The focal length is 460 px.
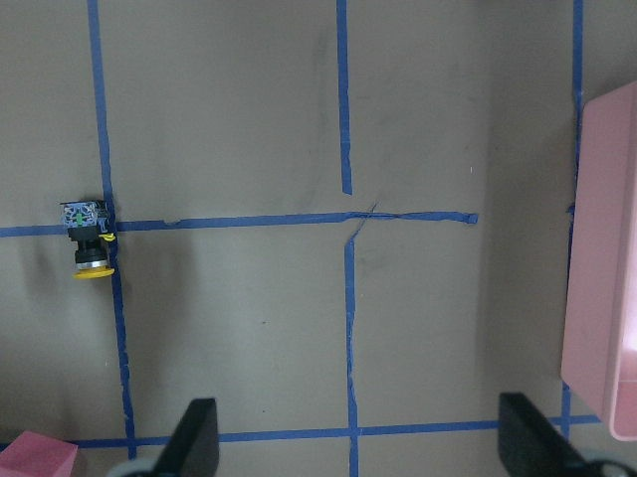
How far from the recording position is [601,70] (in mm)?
462

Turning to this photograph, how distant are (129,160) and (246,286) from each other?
0.17 metres

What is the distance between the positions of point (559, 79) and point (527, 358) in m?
0.29

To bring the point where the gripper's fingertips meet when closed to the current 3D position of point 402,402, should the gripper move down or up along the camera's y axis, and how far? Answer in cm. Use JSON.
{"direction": "down", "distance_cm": 11.9}

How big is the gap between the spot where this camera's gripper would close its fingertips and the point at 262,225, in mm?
331

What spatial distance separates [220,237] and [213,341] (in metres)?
0.11

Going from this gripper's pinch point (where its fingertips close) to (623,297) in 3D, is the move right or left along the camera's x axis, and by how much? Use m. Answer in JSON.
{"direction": "right", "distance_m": 0.245}

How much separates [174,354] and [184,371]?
0.02 m

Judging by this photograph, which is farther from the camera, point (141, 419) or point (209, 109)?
point (141, 419)

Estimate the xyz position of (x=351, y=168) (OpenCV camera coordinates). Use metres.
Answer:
(0.032, -0.073, 0.469)

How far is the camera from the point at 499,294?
1.604ft

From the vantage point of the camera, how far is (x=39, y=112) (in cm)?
45.6

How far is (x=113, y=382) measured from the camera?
0.49 metres

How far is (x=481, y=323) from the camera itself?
1.616 ft

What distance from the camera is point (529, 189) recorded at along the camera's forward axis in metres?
0.48

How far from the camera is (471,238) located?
0.48 metres

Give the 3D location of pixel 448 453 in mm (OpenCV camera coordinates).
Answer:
(142, 237, 510)

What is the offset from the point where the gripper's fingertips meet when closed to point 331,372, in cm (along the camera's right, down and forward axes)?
(0.1, 8.4, 33.6)

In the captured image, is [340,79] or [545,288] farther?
[545,288]

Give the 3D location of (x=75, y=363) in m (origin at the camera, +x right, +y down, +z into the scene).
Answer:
(-0.260, 0.131, 0.490)

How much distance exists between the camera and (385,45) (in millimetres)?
454

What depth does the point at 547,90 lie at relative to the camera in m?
0.46

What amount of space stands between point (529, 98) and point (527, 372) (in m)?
0.29

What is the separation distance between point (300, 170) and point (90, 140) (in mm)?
212

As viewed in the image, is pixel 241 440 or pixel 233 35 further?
pixel 241 440
